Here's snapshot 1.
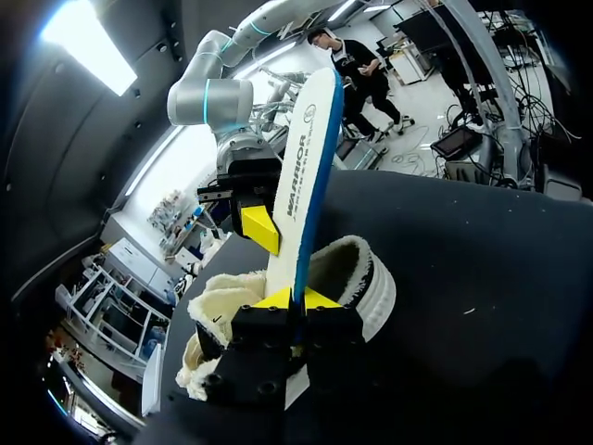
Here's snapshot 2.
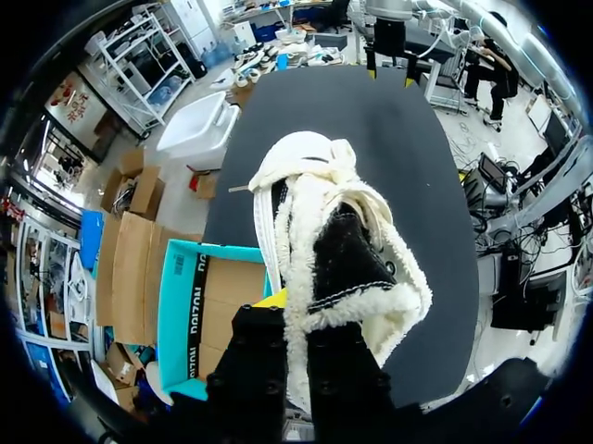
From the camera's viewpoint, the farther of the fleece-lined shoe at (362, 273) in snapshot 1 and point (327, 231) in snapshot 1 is point (327, 231) in snapshot 1.
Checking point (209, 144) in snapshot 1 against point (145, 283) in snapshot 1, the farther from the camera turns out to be point (209, 144) in snapshot 1.
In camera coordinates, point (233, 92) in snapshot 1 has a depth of 27.8 centimeters.
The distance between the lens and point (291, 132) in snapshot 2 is 54.2 centimeters.
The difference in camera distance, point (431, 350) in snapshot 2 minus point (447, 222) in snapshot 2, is -9.2 centimeters.
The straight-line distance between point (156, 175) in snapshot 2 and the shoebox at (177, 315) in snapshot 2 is 151.3 centimeters.
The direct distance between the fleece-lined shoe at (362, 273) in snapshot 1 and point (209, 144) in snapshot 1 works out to 470.5 centimeters.
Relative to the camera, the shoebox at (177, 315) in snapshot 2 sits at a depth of 31.1 centimeters.
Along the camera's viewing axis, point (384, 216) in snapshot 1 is 20.4 centimeters out.
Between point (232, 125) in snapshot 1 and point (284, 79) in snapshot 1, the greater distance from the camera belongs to point (284, 79) in snapshot 1.
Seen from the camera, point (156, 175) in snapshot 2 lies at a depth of 133.4 centimeters.
